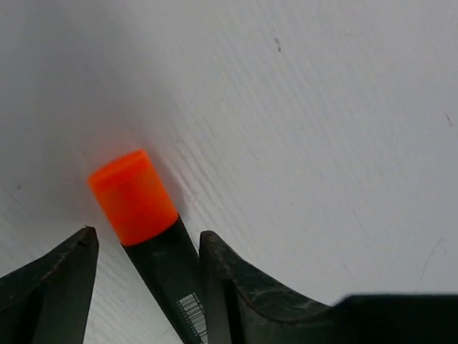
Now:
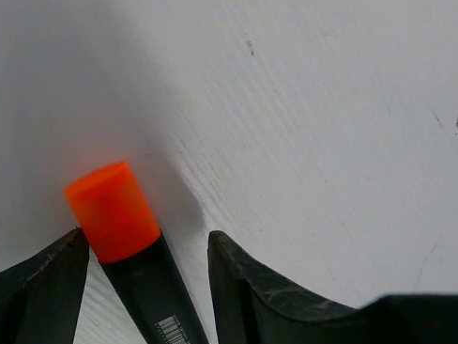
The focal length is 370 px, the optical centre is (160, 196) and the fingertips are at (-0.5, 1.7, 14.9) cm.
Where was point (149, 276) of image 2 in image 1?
[169, 255]
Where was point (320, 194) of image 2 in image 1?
[336, 184]
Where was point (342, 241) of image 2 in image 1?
[354, 230]
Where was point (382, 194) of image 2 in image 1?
[392, 187]
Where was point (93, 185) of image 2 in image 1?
[114, 173]
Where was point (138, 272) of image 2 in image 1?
[159, 252]
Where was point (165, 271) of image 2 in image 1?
[185, 250]
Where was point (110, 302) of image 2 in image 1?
[134, 279]
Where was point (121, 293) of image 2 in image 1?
[143, 273]
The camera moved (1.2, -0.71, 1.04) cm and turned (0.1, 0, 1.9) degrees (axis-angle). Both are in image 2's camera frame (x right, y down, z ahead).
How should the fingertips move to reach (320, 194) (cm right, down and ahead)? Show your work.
Match in image 1: (336, 184)
Lens distortion: small
Without the rotation = (336, 184) rotated by (-0.1, 0, -1.9) degrees = (336, 179)
Shift in x = 336 - 320 = 16 px
Pixels from centre = 336 - 160 = 176 px
Depth = (focal length × move right - pixels from centre × move ahead) / shift = (370 × 1.2 - 176 × 1.04) / 16 = (444 - 183.04) / 16 = 260.96 / 16 = 16.3 cm
Right of the camera = (x - centre x) × depth / focal length = (320 - 160) × 16.3 / 370 = 7.0 cm
Down from the camera = (y - centre y) × depth / focal length = (194 - 196) × 16.3 / 370 = -0.1 cm
Offset = (right, down, depth) - fingertips = (7.0, -0.1, 16.3) - (-0.5, 1.7, 14.9) = (7.5, -1.8, 1.4) cm
Is that point where the fingertips would close? no
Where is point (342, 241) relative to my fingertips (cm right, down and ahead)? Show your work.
Match in image 1: (354, 230)
Lens distortion: small
Without the rotation = (354, 230) rotated by (-0.1, 0, -1.9) degrees = (355, 224)
Shift in y = 224 - 241 = -17 px
Pixels from centre = 224 - 196 = 28 px
Depth = (focal length × move down - pixels from centre × move ahead) / shift = (370 × (-0.71) - 28 × 1.04) / (-17) = (-262.7 - 29.12) / (-17) = -291.82 / (-17) = 17.2 cm
Right of the camera = (x - centre x) × depth / focal length = (342 - 160) × 17.2 / 370 = 8.5 cm
Down from the camera = (y - centre y) × depth / focal length = (241 - 196) × 17.2 / 370 = 2.1 cm
Offset = (right, down, depth) - fingertips = (8.5, 2.1, 17.2) - (-0.5, 1.7, 14.9) = (9.0, 0.4, 2.3) cm
Is that point where the fingertips would close? no
